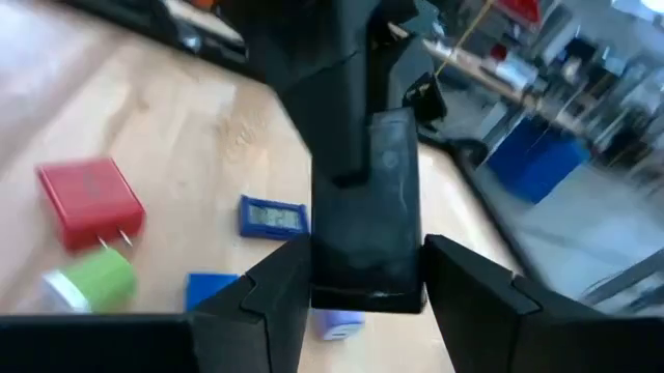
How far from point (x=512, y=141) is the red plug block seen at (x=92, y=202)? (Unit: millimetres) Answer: around 3387 millimeters
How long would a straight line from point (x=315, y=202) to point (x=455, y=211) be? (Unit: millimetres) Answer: around 429 millimeters
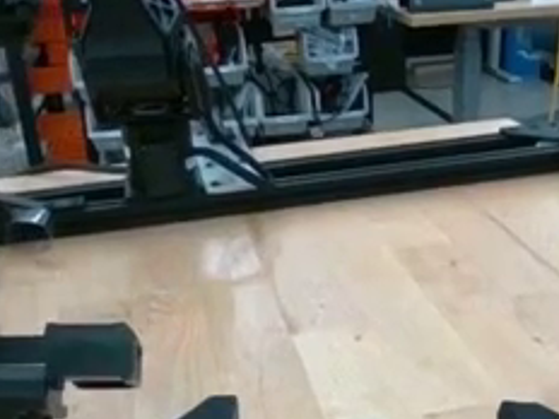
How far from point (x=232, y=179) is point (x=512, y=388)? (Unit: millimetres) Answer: around 341 millimeters
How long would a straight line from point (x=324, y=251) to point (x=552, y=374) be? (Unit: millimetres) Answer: around 211 millimeters
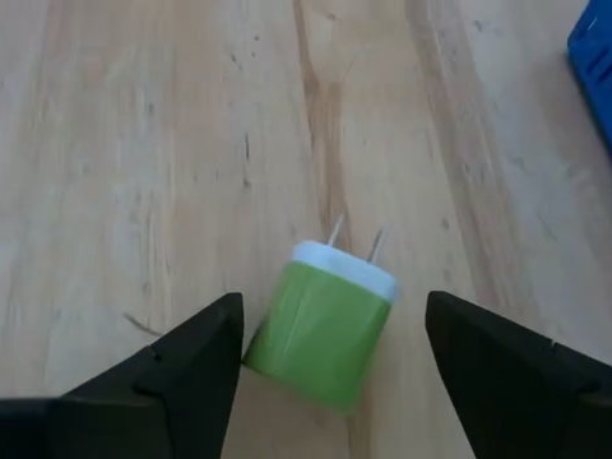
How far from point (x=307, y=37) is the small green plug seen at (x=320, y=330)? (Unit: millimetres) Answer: around 118 millimeters
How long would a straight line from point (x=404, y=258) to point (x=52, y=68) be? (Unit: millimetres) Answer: around 137 millimeters
